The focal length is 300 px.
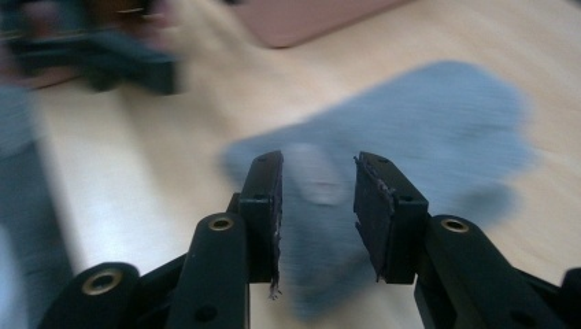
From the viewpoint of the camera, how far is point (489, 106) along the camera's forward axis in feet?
0.892

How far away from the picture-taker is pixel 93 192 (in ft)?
0.639

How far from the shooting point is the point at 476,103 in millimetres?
272

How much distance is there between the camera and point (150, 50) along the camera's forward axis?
0.142 metres

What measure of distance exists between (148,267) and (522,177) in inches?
11.05

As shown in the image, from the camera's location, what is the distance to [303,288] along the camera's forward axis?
0.179 meters

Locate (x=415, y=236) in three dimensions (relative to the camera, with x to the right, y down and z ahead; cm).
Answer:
(3.2, 1.8, 7.6)

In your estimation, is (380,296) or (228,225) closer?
(228,225)

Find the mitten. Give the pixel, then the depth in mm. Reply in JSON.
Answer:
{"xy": [439, 124], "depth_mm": 256}

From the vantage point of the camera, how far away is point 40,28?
0.142 meters

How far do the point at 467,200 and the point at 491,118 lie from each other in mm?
95

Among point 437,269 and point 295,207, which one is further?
point 295,207

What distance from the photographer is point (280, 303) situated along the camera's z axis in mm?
173

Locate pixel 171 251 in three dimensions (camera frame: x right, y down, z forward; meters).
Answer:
(-0.072, 0.054, 0.182)

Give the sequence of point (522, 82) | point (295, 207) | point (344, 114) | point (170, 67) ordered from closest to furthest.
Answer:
point (170, 67)
point (295, 207)
point (344, 114)
point (522, 82)

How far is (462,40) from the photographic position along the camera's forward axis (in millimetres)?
320

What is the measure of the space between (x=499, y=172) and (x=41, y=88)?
0.367 meters
